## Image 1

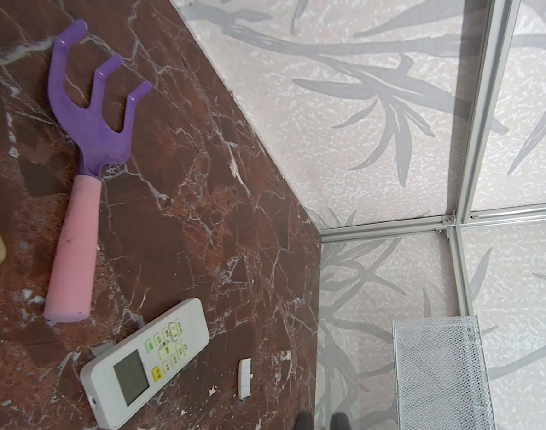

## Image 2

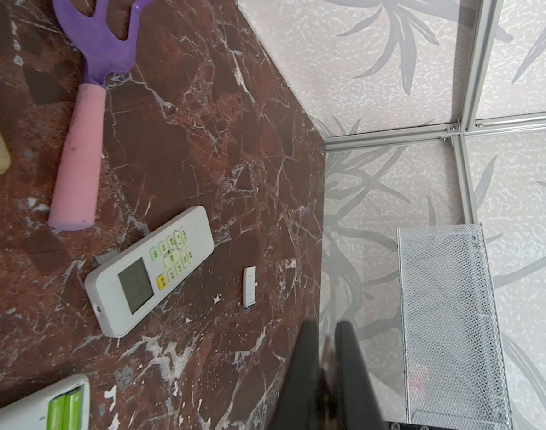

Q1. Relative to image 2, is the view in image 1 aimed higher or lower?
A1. higher

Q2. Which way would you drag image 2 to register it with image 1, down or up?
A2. down

